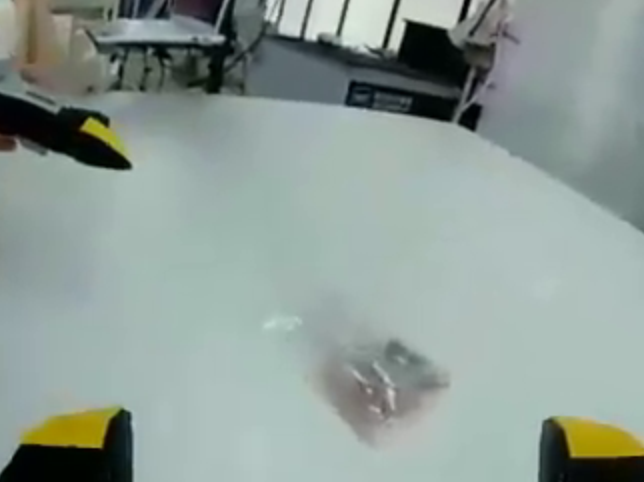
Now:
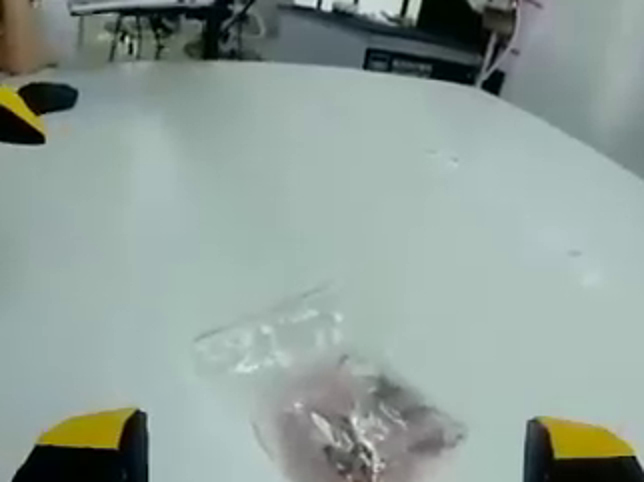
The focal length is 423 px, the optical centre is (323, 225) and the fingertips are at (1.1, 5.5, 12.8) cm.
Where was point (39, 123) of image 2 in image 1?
[126, 152]
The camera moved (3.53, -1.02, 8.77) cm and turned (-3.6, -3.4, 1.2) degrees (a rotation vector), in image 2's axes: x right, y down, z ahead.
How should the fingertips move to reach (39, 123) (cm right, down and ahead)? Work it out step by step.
In image 1: (126, 152)
Lens distortion: too large to triangulate
Depth by eye ≈ 21.6 cm
Right of the camera ≈ -17.8 cm
Down from the camera ≈ -6.4 cm
From the fingertips = (right, down, depth) − fingertips = (-17.8, -6.4, 21.6) − (1.1, 5.5, 12.8) = (-18.9, -11.9, 8.8) cm
Would the fingertips close on that exact spot? no
